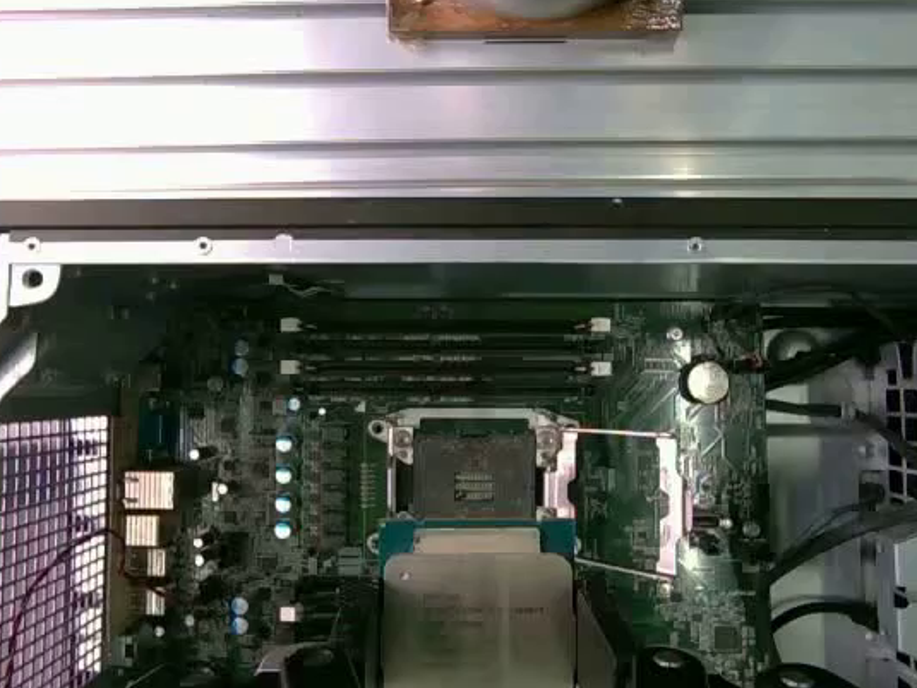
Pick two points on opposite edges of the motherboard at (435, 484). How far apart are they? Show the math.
Physical size ≈ 28.1 cm
Edges: (174, 477), (765, 495)
Size in the image = sqrt((765 - 174)^2 + (495 - 477)^2) = 591 px
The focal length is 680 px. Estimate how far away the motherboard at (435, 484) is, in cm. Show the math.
Depth = focal length * physical size / size in the image = 680 * 28.1 / 591 = 32.3 cm
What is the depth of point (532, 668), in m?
0.149
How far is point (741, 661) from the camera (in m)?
0.324
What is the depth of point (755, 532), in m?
0.327
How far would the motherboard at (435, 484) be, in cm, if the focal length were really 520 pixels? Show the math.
Depth = focal length * physical size / size in the image = 520 * 28.1 / 591 = 24.7 cm
